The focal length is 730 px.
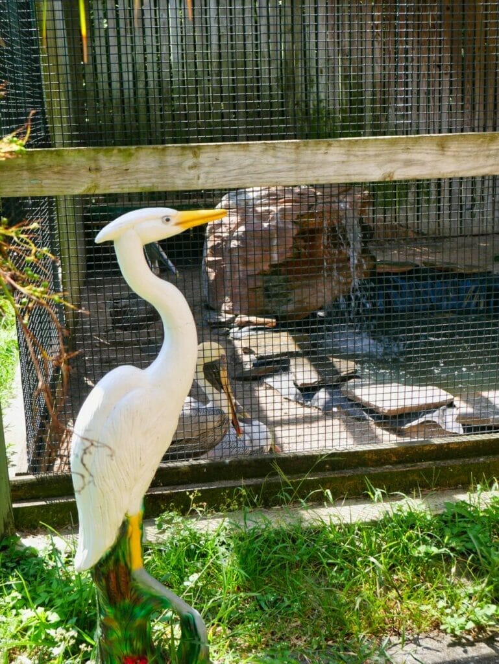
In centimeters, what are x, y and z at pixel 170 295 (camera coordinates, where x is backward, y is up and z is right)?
(-217, 11, -23)

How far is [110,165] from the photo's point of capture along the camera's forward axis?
9.76 ft

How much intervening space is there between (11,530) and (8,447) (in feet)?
2.24

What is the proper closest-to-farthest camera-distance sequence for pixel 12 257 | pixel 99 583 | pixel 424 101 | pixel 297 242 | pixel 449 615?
pixel 99 583 < pixel 449 615 < pixel 12 257 < pixel 297 242 < pixel 424 101

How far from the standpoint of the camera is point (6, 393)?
463 cm

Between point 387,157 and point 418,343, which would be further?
point 418,343

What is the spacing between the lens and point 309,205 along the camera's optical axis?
18.0 feet

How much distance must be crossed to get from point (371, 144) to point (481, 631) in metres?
1.99

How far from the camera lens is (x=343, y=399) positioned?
16.2 ft

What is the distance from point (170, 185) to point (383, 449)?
168cm

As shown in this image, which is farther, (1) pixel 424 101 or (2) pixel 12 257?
(1) pixel 424 101

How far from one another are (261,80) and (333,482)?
3064 mm

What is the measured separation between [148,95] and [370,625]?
5.16m

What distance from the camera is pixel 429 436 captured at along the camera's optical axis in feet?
14.5

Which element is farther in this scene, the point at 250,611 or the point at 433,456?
the point at 433,456

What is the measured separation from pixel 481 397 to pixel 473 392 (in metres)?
0.20

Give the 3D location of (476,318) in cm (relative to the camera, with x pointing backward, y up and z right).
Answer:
(-676, 12, 209)

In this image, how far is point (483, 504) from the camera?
136 inches

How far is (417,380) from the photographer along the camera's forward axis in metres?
5.55

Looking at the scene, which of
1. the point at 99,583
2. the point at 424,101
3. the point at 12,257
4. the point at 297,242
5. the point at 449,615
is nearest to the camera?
the point at 99,583

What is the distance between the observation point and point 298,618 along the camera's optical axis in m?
2.71

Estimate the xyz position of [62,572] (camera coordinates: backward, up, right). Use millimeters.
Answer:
(-2910, -955, -741)

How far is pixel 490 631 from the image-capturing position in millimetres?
2680
